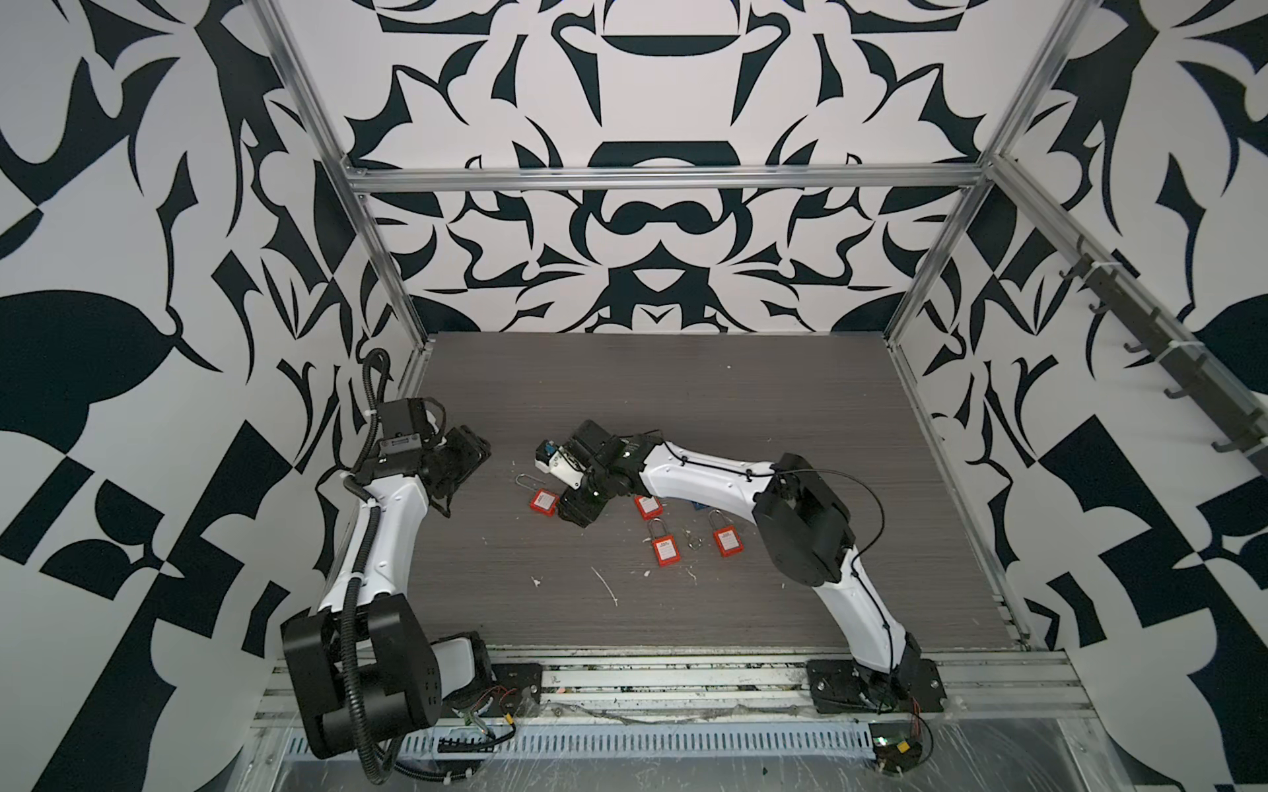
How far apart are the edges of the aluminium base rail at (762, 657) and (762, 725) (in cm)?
9.0
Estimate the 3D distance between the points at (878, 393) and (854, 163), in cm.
49.8
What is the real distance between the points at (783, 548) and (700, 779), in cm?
39.4
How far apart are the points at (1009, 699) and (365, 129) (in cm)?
141.2
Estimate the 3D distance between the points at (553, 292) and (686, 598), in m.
0.730
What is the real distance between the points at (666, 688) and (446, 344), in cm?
91.0
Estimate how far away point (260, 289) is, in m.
0.761
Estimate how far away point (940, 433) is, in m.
1.117
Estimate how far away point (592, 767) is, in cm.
69.6
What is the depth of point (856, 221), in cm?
105.6
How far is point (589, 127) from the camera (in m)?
0.906
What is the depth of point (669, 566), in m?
0.877
